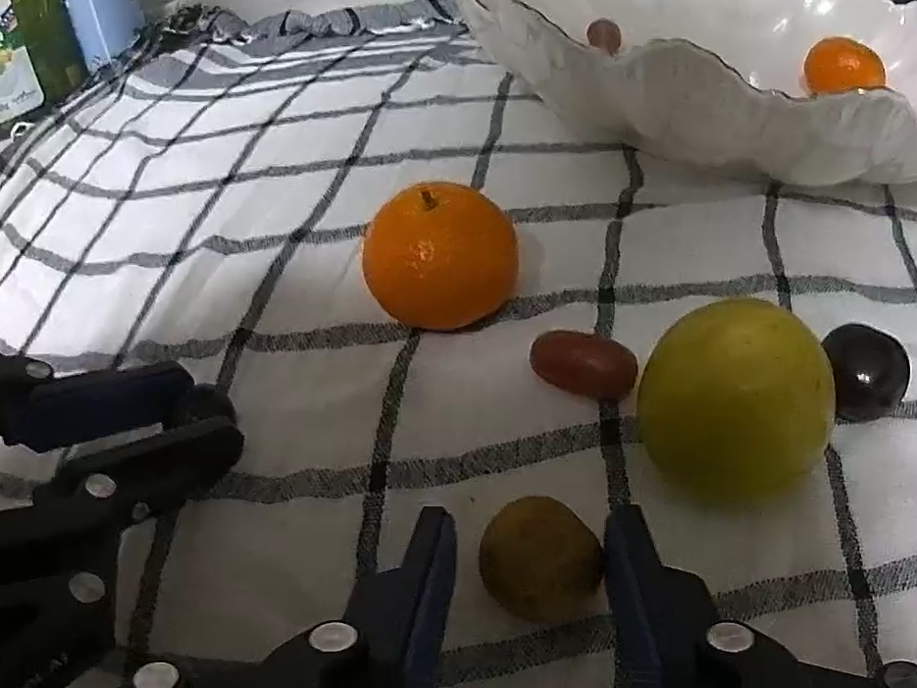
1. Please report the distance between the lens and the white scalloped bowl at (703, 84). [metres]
0.167 m
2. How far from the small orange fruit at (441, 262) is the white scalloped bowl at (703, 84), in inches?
3.8 in
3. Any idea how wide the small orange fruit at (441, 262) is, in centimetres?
4.5 cm
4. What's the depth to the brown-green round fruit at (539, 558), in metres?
0.115 m
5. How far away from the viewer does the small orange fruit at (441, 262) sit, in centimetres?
16.1 cm
